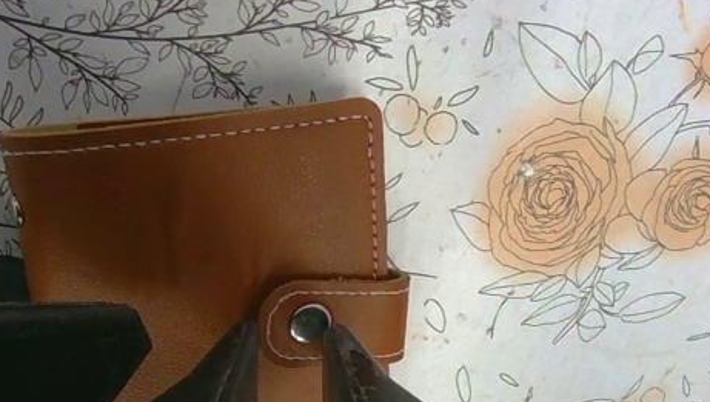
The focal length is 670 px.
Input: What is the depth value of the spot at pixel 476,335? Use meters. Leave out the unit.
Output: 0.183
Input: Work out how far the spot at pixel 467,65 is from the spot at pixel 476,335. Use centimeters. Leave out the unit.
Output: 7.2
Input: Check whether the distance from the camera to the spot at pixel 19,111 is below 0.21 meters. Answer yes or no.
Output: yes
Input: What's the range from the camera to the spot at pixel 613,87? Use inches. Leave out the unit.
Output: 6.8
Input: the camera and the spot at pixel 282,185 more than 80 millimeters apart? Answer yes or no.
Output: yes
